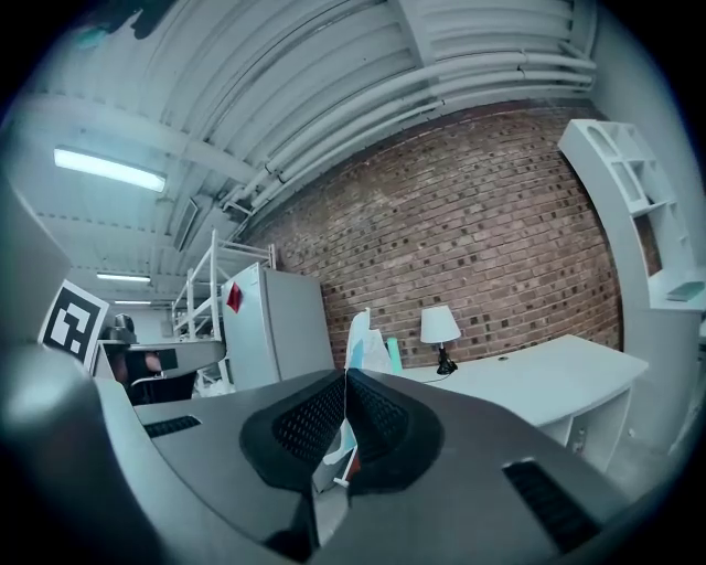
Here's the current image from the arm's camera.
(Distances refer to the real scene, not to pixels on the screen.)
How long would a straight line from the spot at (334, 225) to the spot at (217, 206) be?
approx. 142.1 cm

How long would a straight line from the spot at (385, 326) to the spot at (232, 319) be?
approx. 96.3 cm

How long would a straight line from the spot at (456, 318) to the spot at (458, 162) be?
approx. 103.1 cm

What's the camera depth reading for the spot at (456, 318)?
approx. 86.3 cm

